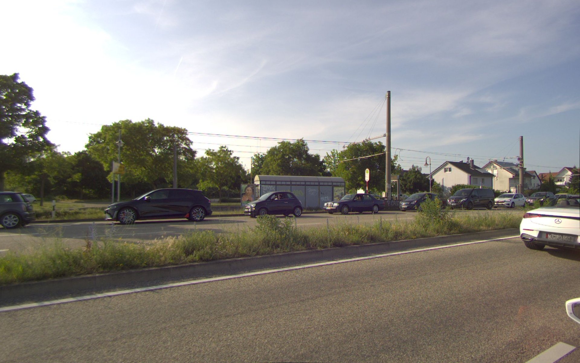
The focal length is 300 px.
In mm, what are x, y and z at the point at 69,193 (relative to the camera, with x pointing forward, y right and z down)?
(59535, -44558, 1831)

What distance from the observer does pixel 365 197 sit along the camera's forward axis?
21.4m

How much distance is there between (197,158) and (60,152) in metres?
16.2

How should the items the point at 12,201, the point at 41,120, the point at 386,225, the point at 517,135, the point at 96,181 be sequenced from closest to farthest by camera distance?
the point at 386,225, the point at 12,201, the point at 41,120, the point at 517,135, the point at 96,181

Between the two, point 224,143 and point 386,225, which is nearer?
point 386,225

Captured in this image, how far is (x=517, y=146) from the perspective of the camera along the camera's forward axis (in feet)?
150

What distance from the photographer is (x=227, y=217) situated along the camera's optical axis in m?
15.6

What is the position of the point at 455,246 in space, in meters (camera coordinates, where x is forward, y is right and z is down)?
(7.39, 4.07, 1.50)

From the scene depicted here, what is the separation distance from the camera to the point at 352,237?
7.05 metres

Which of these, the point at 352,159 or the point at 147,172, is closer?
the point at 147,172

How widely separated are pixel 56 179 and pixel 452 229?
63069mm

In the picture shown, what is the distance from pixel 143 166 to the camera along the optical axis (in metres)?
33.1

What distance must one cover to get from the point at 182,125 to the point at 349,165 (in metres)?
23.3

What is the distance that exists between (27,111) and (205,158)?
26042 millimetres

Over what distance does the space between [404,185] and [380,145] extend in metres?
19.9

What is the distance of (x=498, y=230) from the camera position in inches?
260

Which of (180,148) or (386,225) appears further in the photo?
(180,148)

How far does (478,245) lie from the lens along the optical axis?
24.9 feet

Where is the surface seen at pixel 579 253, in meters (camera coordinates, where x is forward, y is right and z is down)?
(5.39, 5.21, 1.22)

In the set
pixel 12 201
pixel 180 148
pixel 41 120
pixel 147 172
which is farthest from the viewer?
pixel 180 148

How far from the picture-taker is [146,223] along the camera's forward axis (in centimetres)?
1243

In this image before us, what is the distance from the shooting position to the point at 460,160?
7956 cm

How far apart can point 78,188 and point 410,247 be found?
73373 mm
